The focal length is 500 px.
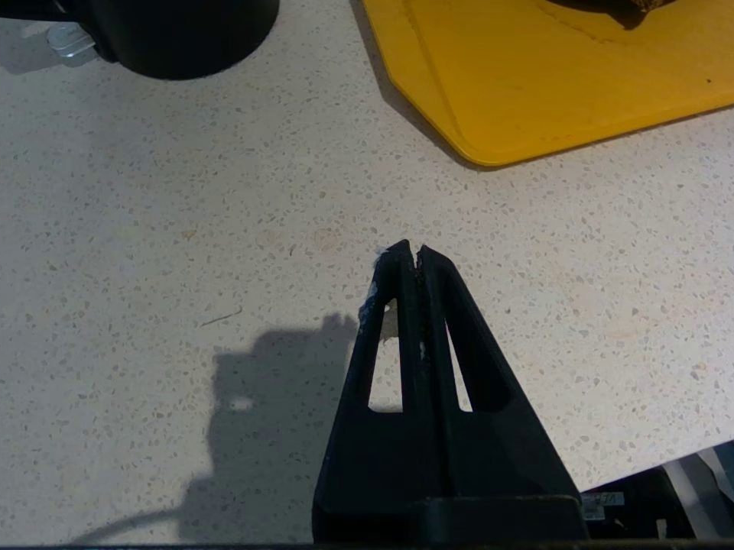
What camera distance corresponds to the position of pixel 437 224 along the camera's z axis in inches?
12.62

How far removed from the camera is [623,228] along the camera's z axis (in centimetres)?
31.7

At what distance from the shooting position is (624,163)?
1.088 feet

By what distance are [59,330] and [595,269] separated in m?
0.331

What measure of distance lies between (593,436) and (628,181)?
0.549ft

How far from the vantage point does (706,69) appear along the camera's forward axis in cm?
35.2

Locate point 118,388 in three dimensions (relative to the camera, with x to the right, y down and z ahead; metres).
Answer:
(-0.144, 0.066, 0.290)

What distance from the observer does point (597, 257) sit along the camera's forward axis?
311 mm

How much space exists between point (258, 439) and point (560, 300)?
19.6 centimetres

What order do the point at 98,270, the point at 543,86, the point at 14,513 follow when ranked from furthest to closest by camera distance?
the point at 543,86
the point at 98,270
the point at 14,513

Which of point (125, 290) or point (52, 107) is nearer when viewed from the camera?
point (125, 290)

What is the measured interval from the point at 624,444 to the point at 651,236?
131 millimetres

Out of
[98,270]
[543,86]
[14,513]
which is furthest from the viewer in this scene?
[543,86]

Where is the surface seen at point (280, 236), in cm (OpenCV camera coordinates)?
(-5.5, -2.5, 32.1)

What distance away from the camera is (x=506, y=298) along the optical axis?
30.3 centimetres

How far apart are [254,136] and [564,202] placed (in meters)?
0.213

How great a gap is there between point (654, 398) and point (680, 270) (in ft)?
0.274

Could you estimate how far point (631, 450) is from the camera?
27.2 centimetres

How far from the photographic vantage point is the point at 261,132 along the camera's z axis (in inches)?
13.62

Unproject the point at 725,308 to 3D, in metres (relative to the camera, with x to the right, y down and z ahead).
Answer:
(0.217, 0.020, 0.298)

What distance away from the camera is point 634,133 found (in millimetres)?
339

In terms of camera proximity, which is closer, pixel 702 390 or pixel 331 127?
pixel 702 390

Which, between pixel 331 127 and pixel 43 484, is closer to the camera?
pixel 43 484
